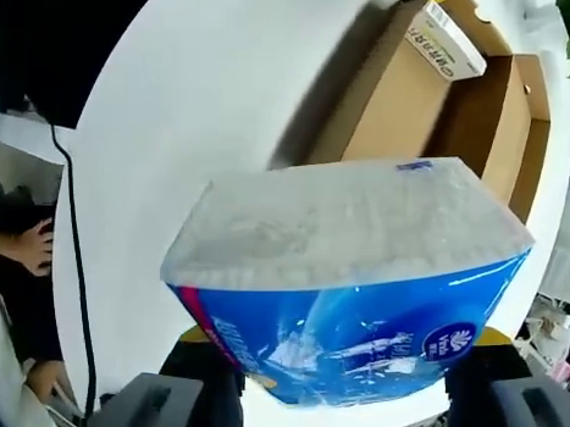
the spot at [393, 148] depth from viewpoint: 27.6 cm
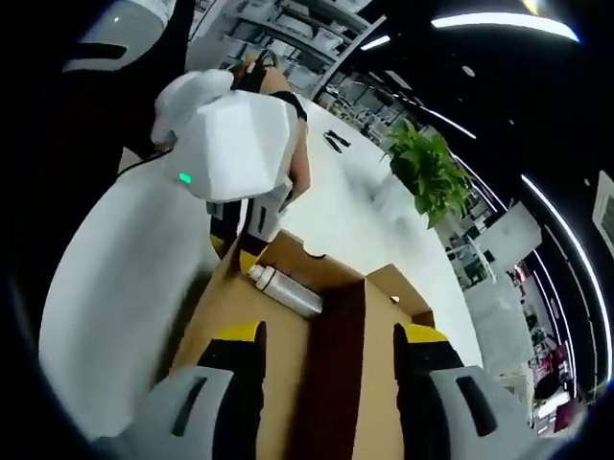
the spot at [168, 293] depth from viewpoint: 17.6 cm
